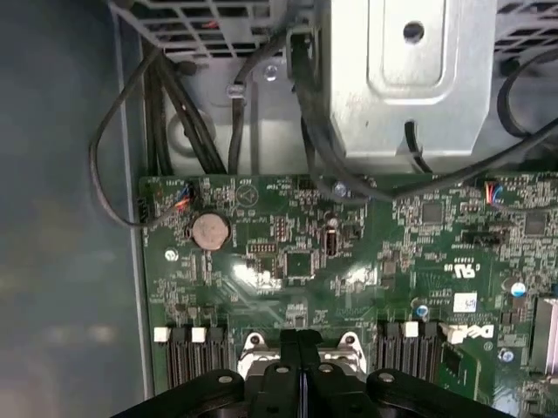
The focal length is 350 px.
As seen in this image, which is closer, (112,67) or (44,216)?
(44,216)

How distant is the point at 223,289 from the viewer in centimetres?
20.0

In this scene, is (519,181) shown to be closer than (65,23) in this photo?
No

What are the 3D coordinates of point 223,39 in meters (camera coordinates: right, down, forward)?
(-0.024, -0.079, 0.156)

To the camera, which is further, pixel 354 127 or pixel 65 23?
pixel 65 23

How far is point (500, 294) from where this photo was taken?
198mm

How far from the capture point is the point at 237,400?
4.05 inches

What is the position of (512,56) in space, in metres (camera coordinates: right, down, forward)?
(0.128, -0.086, 0.187)

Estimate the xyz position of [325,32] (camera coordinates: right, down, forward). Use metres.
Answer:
(0.015, -0.056, 0.106)

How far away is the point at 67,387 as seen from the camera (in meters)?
0.131

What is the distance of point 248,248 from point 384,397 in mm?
111

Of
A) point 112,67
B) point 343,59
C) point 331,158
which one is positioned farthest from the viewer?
point 112,67

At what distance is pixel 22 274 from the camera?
10.8cm

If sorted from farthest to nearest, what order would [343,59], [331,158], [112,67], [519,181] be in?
[519,181]
[112,67]
[331,158]
[343,59]

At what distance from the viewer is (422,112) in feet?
0.341

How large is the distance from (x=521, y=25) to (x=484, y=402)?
0.677 ft

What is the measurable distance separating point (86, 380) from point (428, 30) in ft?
0.594

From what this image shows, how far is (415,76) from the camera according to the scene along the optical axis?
0.335 ft

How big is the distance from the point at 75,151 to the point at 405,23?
0.127 m

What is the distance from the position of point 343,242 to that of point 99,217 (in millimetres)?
124

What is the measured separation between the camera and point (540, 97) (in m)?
0.195

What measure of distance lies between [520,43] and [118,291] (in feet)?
0.763

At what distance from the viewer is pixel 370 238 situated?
0.636ft
